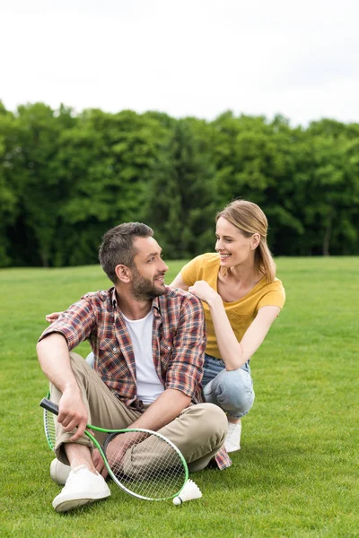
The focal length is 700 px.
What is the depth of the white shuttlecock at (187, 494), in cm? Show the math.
Edge pixels: (193, 481), (174, 505)
True size ≈ 18.1 cm
Size in pixels = √((193 - 174)² + (505 - 481)²) = 31 px
Depth = focal length · true size / size in pixels = 700 · 18.1 / 31 = 408.7 cm
